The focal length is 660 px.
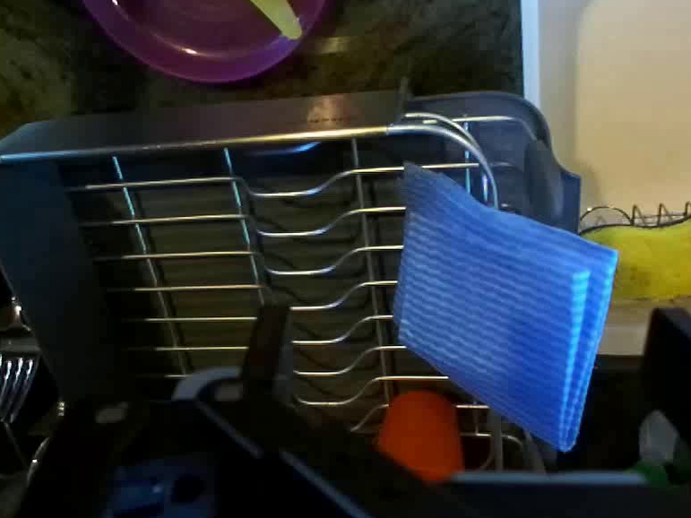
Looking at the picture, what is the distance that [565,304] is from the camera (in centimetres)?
34.9

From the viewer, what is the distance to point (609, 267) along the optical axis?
331 millimetres

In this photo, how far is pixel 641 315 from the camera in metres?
0.591

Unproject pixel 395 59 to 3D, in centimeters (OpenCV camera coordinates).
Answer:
(3.5, -13.9, 45.8)

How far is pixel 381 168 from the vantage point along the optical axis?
1.483 ft

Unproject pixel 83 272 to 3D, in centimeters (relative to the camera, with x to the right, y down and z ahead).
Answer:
(-20.2, 1.1, 50.5)

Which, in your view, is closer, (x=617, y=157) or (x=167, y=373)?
(x=167, y=373)

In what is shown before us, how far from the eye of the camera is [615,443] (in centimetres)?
58.0

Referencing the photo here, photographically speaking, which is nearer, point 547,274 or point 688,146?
point 547,274

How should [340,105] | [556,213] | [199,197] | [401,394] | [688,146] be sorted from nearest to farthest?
[556,213] → [340,105] → [199,197] → [401,394] → [688,146]

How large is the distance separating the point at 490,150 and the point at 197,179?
208 millimetres

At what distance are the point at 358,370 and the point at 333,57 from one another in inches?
9.68

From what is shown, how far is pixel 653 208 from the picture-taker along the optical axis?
69.7cm

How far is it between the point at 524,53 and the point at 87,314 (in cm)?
37.3

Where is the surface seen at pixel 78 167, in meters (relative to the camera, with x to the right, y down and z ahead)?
(-0.198, -0.068, 0.486)

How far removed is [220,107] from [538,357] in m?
0.256

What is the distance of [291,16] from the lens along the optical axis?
436mm

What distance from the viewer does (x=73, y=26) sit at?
485 mm

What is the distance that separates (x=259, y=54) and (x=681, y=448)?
424 mm

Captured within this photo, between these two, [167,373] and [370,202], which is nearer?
[370,202]

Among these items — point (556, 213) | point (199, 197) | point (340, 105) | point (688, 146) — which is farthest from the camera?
point (688, 146)

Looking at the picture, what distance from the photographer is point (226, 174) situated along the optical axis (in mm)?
472

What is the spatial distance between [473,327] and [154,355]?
11.75 inches
